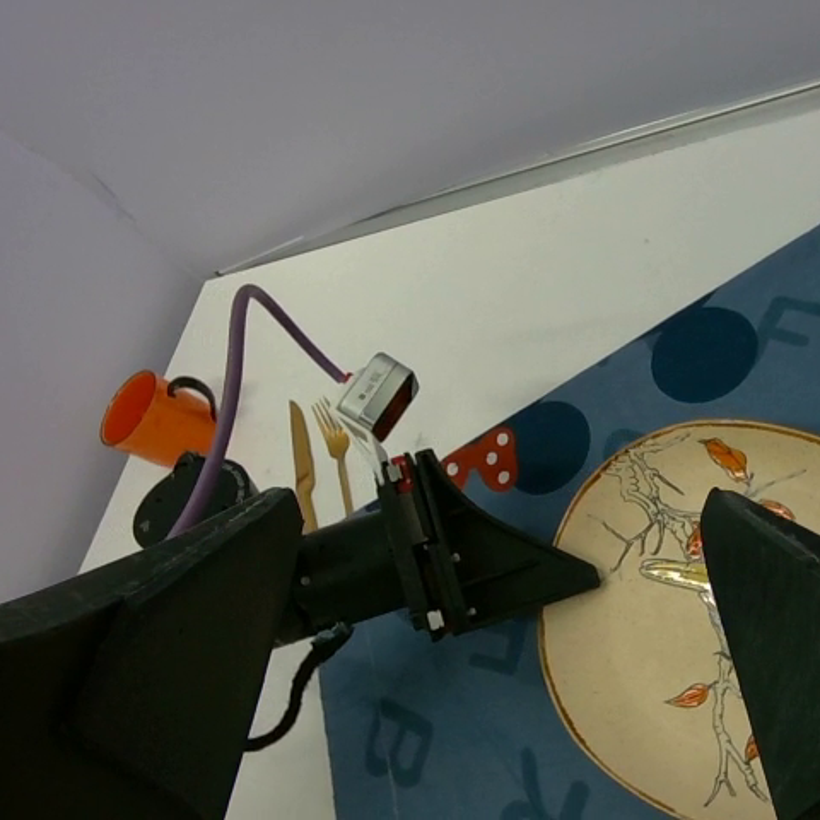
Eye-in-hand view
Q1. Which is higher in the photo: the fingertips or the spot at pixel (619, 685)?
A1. the fingertips

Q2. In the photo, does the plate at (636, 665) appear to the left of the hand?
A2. nope

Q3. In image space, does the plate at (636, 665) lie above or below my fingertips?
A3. below

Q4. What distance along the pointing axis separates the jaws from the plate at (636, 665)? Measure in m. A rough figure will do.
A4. about 0.05 meters

